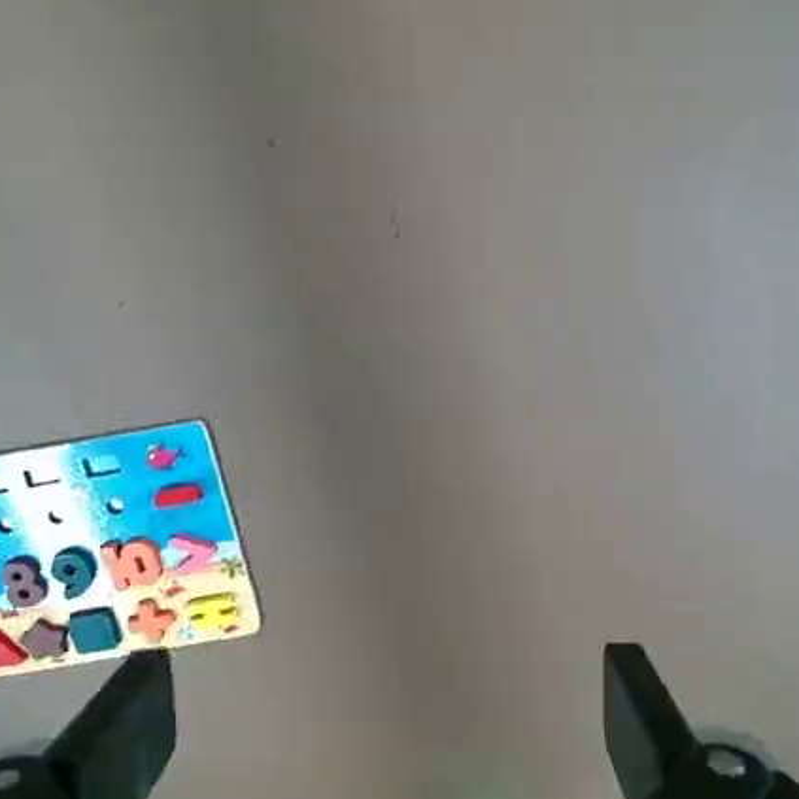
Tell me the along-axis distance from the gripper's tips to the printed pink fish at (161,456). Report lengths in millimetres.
372 mm along the approach axis.
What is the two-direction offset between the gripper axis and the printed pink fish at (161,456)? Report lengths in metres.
Move the gripper 0.192 m left and 0.035 m down.
